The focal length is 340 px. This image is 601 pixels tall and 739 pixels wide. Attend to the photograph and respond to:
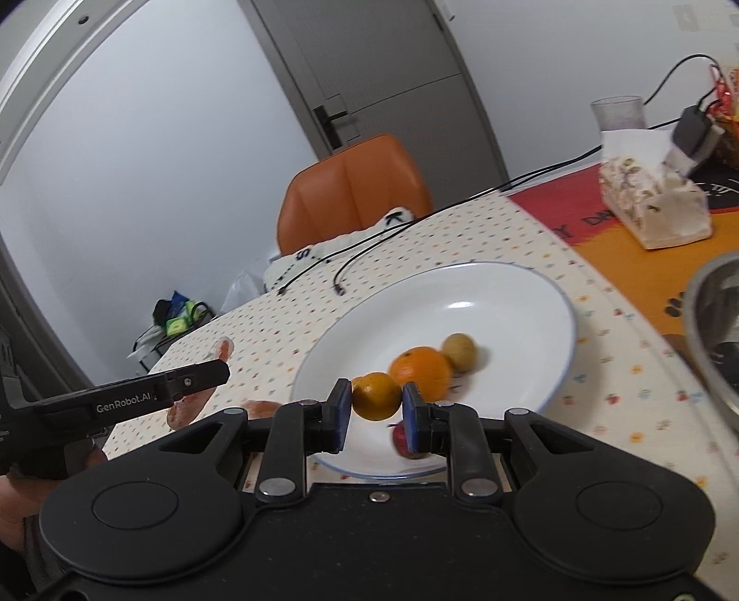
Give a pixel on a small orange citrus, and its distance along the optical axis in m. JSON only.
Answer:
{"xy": [376, 396], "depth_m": 0.129}

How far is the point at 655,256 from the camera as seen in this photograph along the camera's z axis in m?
0.242

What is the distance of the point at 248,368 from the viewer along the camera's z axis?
1.311 feet

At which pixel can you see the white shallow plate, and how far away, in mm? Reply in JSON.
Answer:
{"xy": [508, 296], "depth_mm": 257}

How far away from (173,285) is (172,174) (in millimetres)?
675

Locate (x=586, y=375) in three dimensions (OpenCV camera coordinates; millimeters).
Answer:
(132, 45, 189)

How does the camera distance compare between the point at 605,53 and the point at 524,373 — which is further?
the point at 605,53

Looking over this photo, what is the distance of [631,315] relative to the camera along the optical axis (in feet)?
0.658

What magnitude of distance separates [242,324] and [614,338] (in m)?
0.516

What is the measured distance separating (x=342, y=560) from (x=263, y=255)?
6.283 feet

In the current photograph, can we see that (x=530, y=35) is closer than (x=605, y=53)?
No

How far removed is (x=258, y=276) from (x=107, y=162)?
1244 millimetres

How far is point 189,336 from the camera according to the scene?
2.068 ft

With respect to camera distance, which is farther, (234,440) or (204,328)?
(204,328)

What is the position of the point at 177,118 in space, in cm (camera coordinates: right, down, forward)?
(-108.2, -99.9, 140.9)

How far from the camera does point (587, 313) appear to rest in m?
0.228

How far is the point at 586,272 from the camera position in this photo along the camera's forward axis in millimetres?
264

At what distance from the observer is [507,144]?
1465 mm

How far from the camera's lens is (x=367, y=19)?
1.260 metres
